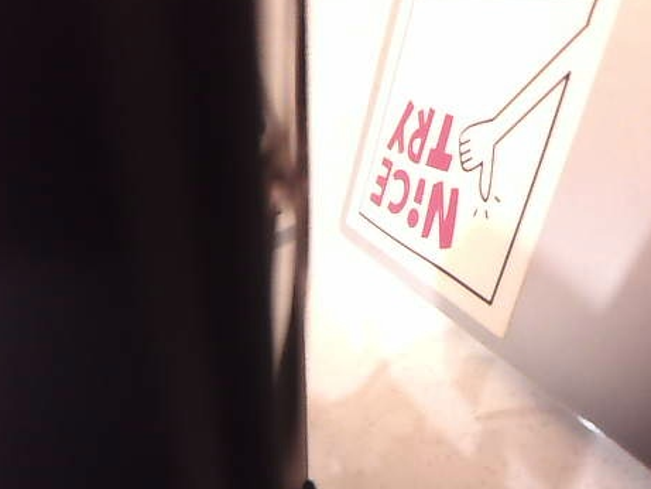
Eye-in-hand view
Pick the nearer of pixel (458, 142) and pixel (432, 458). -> pixel (458, 142)
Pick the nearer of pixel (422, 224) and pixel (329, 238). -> pixel (422, 224)
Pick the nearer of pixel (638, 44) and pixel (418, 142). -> pixel (638, 44)
